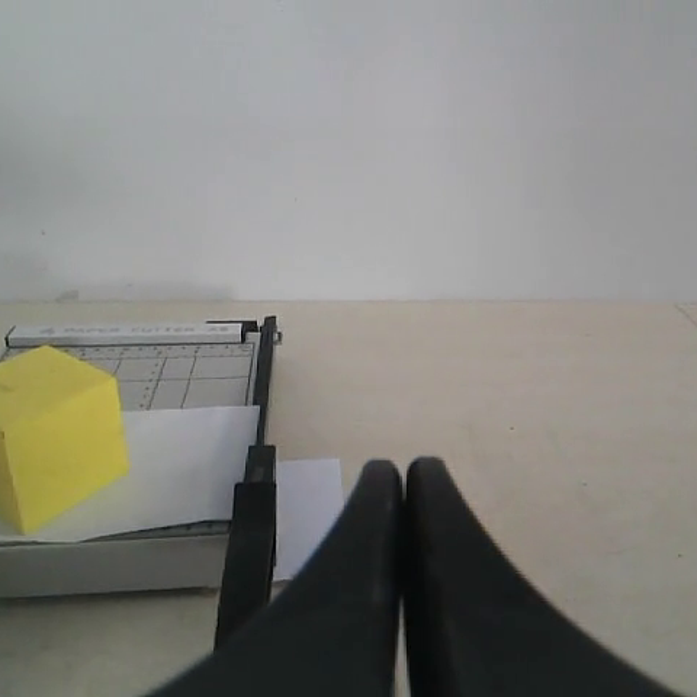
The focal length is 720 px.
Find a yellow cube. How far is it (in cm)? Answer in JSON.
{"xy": [35, 424], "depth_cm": 34.1}
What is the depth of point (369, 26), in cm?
58.4
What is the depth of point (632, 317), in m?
0.69
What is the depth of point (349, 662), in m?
0.06
